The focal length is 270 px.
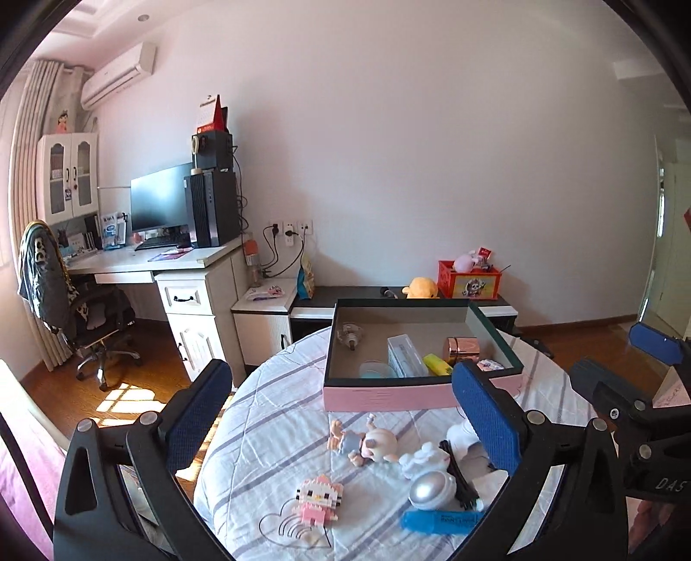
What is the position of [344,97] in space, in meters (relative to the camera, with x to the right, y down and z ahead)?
(0.024, -1.029, 1.205)

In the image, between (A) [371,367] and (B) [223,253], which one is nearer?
(A) [371,367]

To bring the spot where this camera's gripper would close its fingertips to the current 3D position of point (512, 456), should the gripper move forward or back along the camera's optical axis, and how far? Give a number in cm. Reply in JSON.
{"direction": "back", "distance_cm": 7.7}

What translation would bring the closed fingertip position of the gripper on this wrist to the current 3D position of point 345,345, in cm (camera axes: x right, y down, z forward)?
(0.9, 7.1, 32.6)

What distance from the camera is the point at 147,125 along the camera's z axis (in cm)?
125.0

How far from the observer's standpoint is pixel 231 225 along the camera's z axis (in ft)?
4.28

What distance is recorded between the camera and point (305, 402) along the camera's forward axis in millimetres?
342

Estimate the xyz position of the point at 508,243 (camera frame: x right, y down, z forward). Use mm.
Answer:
(1068, -262, 1431)

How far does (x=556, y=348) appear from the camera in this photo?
1432 millimetres

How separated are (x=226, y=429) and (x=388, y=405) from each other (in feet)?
0.71

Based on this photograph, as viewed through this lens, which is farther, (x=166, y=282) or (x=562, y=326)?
(x=562, y=326)

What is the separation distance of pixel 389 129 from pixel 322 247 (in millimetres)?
774

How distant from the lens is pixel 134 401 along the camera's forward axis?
3.537 ft

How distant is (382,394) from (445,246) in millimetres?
1335

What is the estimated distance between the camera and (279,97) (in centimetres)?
121.0

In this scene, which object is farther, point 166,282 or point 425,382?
point 166,282

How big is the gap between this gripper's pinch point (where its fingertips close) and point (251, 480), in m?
0.22

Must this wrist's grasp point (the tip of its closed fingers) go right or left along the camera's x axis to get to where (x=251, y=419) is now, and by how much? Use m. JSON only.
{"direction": "left", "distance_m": 0.116}

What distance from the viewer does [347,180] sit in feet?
4.49

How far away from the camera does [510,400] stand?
72 millimetres

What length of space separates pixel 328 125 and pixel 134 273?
1.27 metres

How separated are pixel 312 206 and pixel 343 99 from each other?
65.3 centimetres

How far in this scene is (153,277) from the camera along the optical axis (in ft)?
3.35

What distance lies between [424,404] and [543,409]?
19.1cm

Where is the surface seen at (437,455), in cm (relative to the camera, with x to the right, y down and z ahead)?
(9.5, 16.7, 20.7)

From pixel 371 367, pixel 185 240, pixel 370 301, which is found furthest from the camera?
pixel 185 240

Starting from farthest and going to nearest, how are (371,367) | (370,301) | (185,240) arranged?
1. (185,240)
2. (370,301)
3. (371,367)
